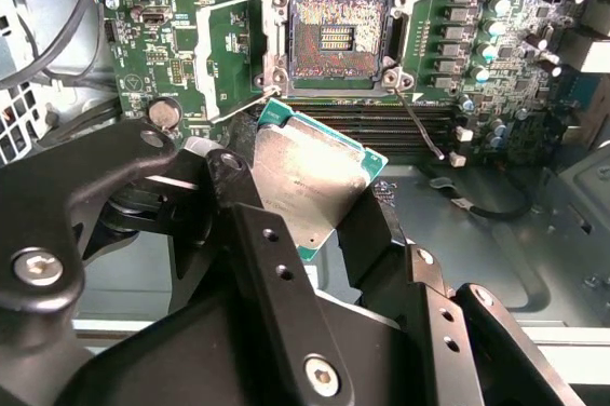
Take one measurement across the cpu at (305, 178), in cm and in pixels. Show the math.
Actual size ≈ 4.0 cm
Opposite edges: (255, 138), (346, 210)
Size in pixels = √((346 − 255)² + (210 − 138)²) = 116 px
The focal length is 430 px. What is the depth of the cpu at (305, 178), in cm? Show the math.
Depth = focal length × actual size / size in pixels = 430 × 4.0 / 116 = 14.8 cm
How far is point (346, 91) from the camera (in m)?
0.280
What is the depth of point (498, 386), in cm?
9.5
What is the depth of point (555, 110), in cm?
28.2
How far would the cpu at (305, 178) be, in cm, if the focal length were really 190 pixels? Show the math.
Depth = focal length × actual size / size in pixels = 190 × 4.0 / 116 = 6.6 cm
